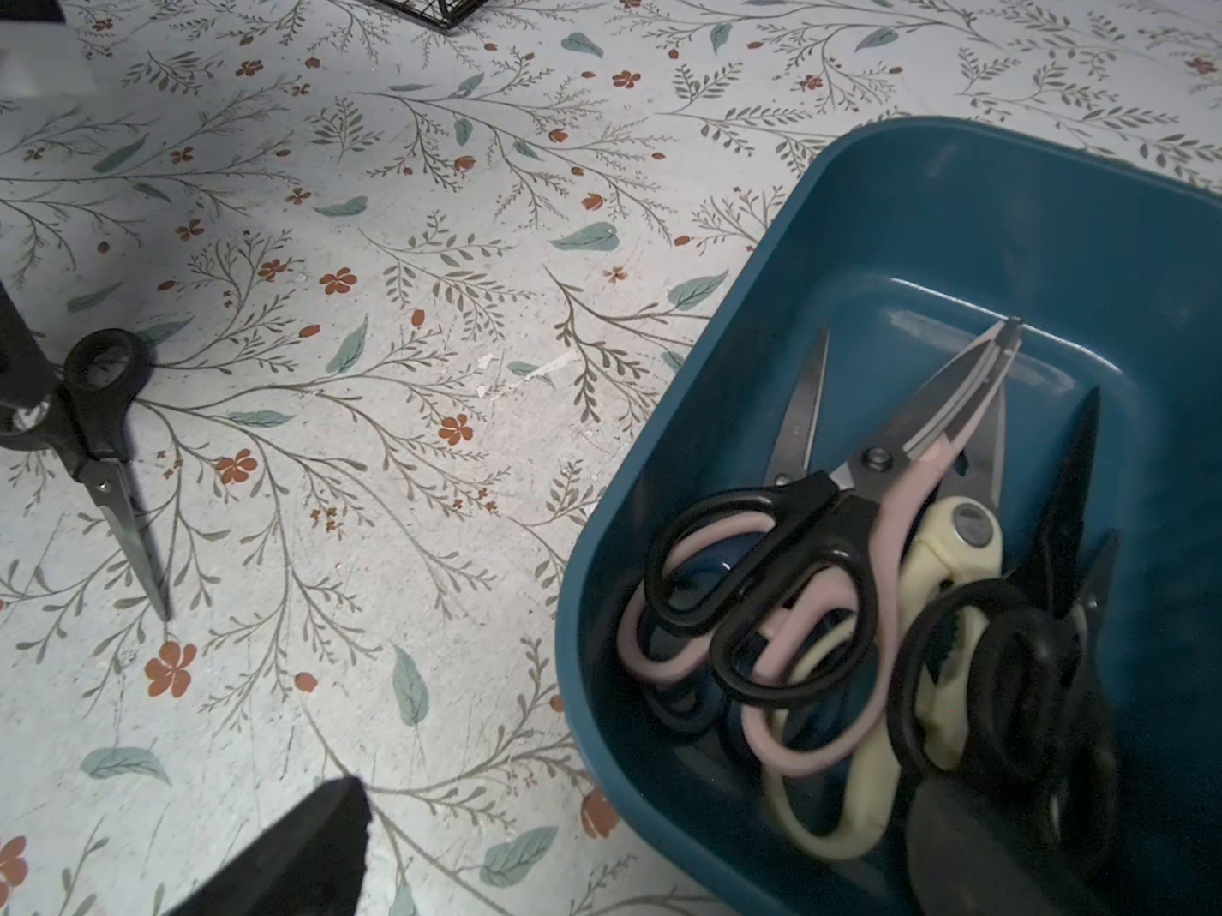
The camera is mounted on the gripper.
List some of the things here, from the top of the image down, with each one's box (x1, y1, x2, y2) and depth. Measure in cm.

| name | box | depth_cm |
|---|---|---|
| pink-handled scissors | [644, 320, 1022, 776] | 17.6 |
| black-handled scissors | [886, 390, 1118, 879] | 14.7 |
| cream-handled scissors | [763, 392, 1005, 861] | 19.6 |

